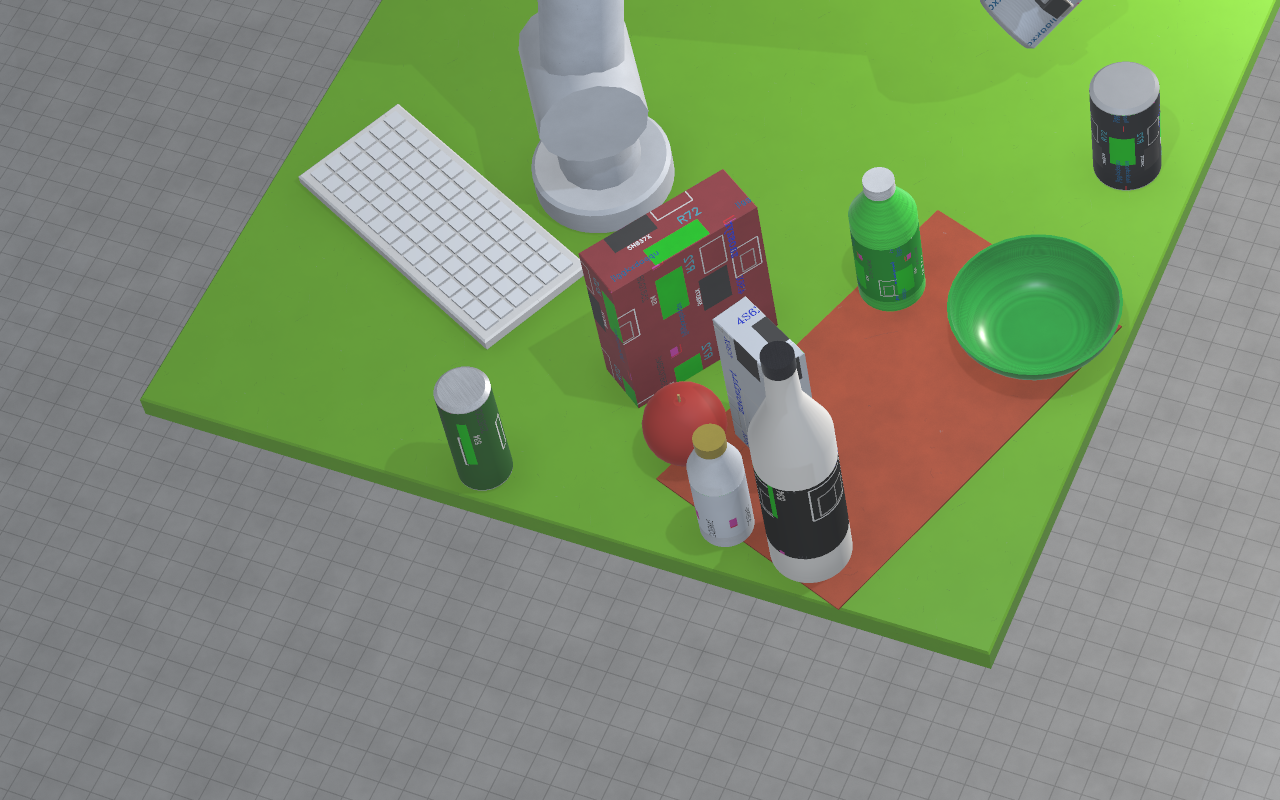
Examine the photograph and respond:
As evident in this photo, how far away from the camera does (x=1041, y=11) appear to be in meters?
3.446

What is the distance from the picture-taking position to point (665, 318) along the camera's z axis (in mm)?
3332

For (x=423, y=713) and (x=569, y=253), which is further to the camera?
(x=423, y=713)

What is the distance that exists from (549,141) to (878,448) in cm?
43.2

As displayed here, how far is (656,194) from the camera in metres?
3.523

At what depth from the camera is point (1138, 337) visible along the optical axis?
4.516m

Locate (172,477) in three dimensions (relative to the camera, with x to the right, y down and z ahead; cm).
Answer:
(-59.8, 9.9, 459.4)

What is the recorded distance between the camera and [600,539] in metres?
3.331

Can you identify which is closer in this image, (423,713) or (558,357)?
(558,357)

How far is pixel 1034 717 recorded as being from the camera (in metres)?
4.221

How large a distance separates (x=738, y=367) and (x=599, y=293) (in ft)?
0.507

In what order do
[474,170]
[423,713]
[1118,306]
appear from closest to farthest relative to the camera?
[1118,306], [474,170], [423,713]

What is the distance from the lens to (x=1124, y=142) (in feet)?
11.201

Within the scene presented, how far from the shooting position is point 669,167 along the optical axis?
11.594 ft

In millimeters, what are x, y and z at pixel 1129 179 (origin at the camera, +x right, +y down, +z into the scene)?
(471, -212, 3459)

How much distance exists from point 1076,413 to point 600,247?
1.539 ft

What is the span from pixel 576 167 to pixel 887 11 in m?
0.387
